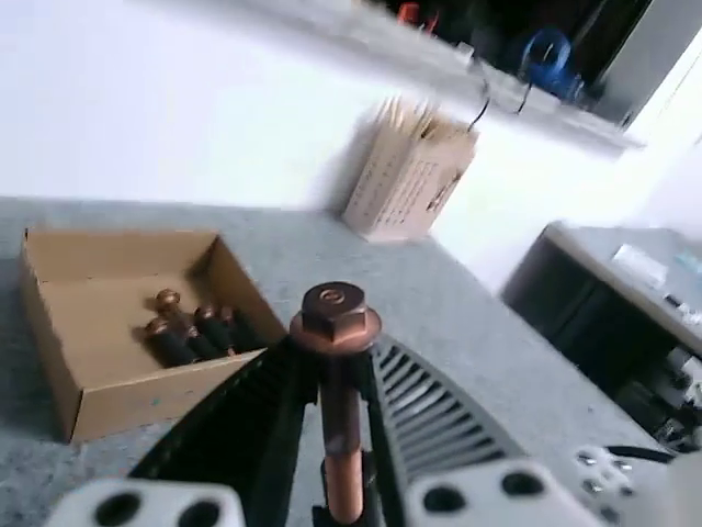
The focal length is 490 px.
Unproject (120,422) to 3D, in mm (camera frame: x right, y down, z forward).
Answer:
(-142, 98, 304)

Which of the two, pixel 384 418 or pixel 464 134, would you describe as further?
pixel 464 134

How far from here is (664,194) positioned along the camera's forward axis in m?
1.51

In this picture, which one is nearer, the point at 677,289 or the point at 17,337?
the point at 17,337

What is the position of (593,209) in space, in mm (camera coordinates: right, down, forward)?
(628, -137, 1289)

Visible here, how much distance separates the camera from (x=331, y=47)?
55.4 cm

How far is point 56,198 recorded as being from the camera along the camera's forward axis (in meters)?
0.48

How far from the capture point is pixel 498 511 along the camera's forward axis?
7.1 cm

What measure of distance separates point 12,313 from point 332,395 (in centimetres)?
32.6

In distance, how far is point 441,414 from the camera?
9.7 cm

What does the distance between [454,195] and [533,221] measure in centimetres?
35.3

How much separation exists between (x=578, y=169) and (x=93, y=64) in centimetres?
98.4

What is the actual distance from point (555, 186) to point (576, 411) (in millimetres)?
615

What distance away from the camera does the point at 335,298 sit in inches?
4.87

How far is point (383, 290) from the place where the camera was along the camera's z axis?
24.60 inches

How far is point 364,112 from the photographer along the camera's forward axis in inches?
25.44

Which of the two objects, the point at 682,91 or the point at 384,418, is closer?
the point at 384,418

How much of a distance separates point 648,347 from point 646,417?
185mm

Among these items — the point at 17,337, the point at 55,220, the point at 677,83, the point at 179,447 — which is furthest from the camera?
the point at 677,83

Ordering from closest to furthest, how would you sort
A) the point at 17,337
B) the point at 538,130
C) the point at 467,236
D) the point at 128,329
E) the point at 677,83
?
the point at 17,337 < the point at 128,329 < the point at 538,130 < the point at 467,236 < the point at 677,83

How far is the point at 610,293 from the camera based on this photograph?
49.21 inches

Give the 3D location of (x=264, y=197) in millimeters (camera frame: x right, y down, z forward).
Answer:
(-112, -83, 635)

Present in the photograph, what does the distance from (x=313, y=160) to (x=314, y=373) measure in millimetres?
547
